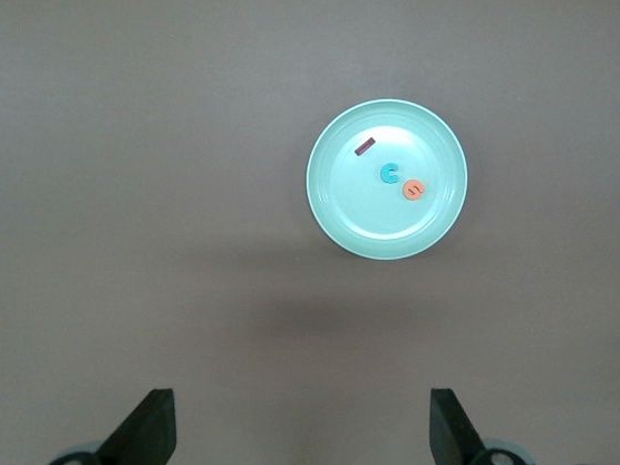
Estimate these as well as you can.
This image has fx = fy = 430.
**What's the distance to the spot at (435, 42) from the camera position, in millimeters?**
517 mm

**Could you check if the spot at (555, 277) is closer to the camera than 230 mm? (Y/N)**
N

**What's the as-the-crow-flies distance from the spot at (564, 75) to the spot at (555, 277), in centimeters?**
25.7 cm

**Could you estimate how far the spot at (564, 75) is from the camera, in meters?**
0.512 m

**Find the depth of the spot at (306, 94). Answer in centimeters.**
53.8 cm

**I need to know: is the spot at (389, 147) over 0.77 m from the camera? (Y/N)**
N

